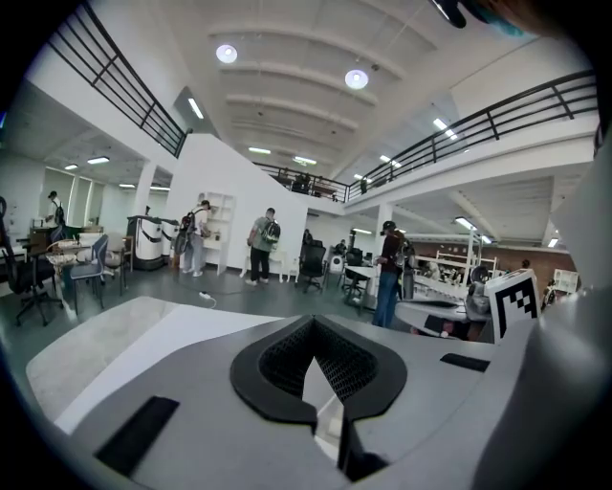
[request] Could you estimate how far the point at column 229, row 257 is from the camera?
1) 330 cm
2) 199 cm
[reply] 1) 330 cm
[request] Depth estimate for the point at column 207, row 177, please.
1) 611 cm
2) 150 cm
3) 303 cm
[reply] 3) 303 cm
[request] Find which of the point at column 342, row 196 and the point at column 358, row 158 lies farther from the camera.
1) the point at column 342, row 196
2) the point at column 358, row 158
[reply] 1) the point at column 342, row 196
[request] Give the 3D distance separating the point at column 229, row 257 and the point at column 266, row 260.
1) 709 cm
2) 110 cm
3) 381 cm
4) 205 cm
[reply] 2) 110 cm
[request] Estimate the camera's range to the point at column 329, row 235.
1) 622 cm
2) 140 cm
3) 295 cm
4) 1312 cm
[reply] 1) 622 cm
